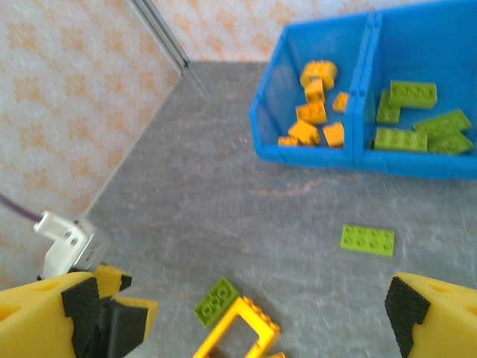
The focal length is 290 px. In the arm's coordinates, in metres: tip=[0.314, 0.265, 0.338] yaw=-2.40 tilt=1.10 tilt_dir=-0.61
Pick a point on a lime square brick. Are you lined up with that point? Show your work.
Lime square brick: pixel (222, 294)
Spot straight below the gripper: (352, 349)
Gap right in the image ≈ -0.161 m
Gap up in the image ≈ 0.072 m
Image right, in the arm's axes = (cos(yaw), sin(yaw)) = (cos(-2.40), sin(-2.40)) = (-0.737, -0.675)
Image up, in the arm's axes = (-sin(yaw), cos(yaw)) = (0.675, -0.737)
Move = gap right * image right + gap up * image up = -0.161 * (-0.737, -0.675) + 0.072 * (0.675, -0.737) = (0.167, 0.056) m
New position = tip + move = (0.314, 0.265) + (0.167, 0.056) = (0.481, 0.321) m
Distance to move = sqrt(0.167^2 + 0.056^2) = 0.176 m
Lined up (within 0.02 m)? 0.176 >= 0.02, so no
